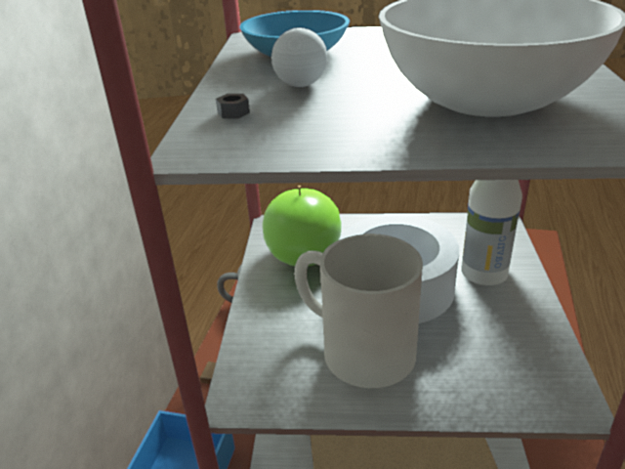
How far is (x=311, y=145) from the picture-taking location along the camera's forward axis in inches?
13.12

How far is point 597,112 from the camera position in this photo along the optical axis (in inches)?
13.93

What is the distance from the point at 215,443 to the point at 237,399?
25.0 cm

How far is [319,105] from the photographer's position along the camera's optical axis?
387 millimetres

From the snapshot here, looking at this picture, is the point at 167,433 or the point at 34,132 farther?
the point at 34,132

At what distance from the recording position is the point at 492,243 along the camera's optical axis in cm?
52.5

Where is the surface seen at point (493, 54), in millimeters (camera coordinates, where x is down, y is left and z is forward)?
(-94, -94, 298)

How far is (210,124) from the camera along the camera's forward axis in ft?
1.202

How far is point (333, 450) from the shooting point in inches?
24.03

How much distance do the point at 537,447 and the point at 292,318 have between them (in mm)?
341

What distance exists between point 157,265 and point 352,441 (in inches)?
14.73

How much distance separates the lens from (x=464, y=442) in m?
0.612

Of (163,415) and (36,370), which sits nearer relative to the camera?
(163,415)

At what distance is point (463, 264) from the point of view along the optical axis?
561mm

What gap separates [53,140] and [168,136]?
2.198 feet

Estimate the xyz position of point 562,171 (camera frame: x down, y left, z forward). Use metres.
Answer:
(-0.033, -0.130, 0.298)

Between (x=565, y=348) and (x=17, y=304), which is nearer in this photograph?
(x=565, y=348)
